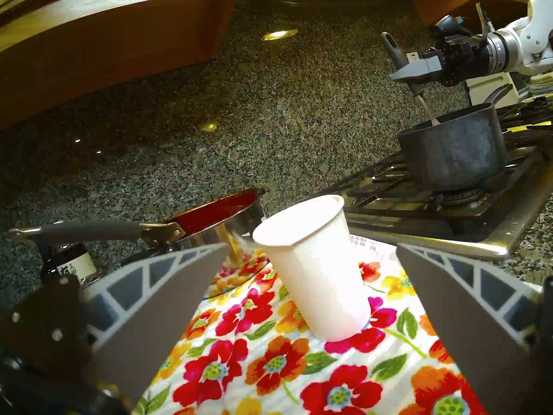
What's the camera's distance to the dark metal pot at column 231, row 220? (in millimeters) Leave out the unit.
376
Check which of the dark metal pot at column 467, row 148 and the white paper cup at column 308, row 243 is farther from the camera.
dark metal pot
